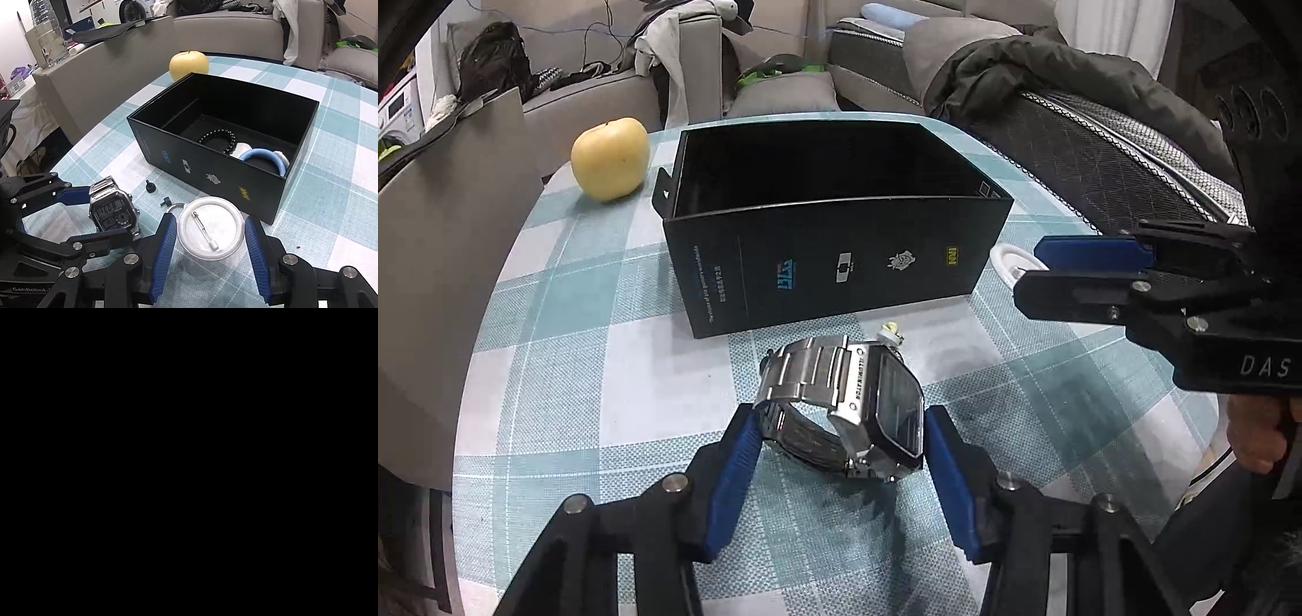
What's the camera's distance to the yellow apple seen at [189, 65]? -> 34.3 cm
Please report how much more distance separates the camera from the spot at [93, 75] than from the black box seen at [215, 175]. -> 20.9 cm
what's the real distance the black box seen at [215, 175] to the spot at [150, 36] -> 43.1 cm
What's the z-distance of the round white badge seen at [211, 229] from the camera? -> 12.0 cm
